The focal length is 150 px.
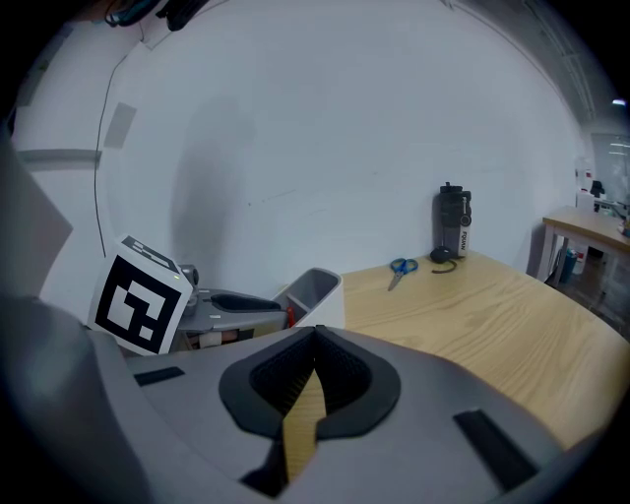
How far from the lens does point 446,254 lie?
311 millimetres

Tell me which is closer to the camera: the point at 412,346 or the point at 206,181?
the point at 412,346

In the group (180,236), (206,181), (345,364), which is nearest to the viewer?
(345,364)

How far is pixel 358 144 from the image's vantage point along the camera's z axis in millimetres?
308

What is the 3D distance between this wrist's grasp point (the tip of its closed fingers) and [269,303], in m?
0.106

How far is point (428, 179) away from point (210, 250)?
0.659 m

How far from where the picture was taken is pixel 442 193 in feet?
0.992

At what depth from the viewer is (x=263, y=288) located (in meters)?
0.427

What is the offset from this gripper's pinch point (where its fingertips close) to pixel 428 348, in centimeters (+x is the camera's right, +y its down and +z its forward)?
(15.1, 7.1, 3.8)

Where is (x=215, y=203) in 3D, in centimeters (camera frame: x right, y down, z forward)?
(-28.2, -13.8, 35.6)

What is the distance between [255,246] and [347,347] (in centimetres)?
37.4

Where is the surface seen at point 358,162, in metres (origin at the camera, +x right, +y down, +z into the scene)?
(0.102, -0.219, 0.322)

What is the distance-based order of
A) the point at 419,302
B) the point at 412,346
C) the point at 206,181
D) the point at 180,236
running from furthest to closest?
1. the point at 180,236
2. the point at 206,181
3. the point at 419,302
4. the point at 412,346

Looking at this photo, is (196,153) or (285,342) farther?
(196,153)

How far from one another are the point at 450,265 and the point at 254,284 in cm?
54.4

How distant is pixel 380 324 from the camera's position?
0.697 ft

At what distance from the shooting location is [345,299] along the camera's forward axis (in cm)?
29.8

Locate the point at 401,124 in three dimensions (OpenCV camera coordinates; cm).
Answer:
(22.0, -33.4, 28.4)

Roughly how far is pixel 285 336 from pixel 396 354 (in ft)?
0.223

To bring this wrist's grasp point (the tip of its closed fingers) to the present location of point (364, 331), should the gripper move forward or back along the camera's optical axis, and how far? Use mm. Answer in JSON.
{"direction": "forward", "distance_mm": 102}

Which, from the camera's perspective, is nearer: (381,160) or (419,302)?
(419,302)

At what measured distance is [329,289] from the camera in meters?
0.242

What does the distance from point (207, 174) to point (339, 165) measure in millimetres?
359

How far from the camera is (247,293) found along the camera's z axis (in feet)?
1.424

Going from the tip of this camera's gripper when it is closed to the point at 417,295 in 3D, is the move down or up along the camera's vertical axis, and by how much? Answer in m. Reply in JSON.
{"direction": "down", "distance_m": 0.029}

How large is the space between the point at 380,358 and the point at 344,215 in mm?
337

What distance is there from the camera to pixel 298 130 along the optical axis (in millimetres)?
301
